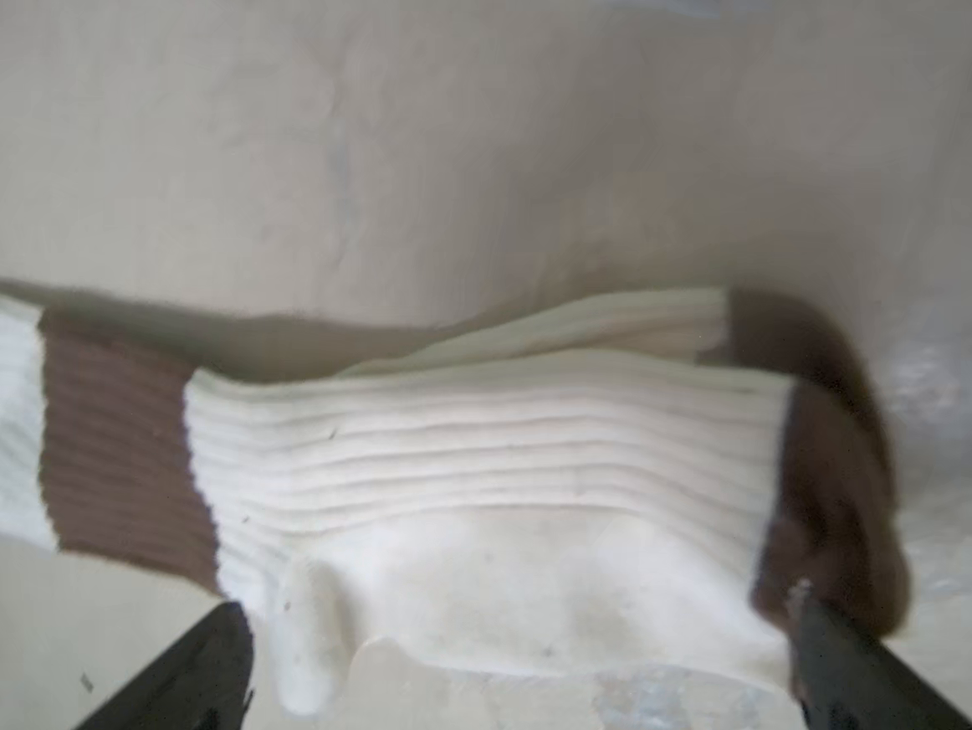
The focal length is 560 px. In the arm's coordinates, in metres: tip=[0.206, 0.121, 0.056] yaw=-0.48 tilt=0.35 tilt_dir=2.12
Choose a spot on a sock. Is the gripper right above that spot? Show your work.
Sock: at (508, 501)
Going straight down, the gripper lands at: (574, 516)
Error right in the image ≈ -0.015 m
Error up in the image ≈ 0.001 m
Image right, in the arm's axes = (cos(yaw), sin(yaw)) = (cos(-0.48), sin(-0.48)) = (0.887, -0.462)
Image up, in the arm's axes = (-sin(yaw), cos(yaw)) = (0.462, 0.887)
Move = error right * image right + error up * image up = -0.015 * (0.887, -0.462) + 0.001 * (0.462, 0.887) = (-0.013, 0.008) m
Target = tip + move = (0.206, 0.121) + (-0.013, 0.008) = (0.193, 0.129) m
Distance to move = sqrt((-0.013)^2 + 0.008^2) = 0.015 m
Lined up (within 0.02 m)? 0.015 < 0.02, so yes
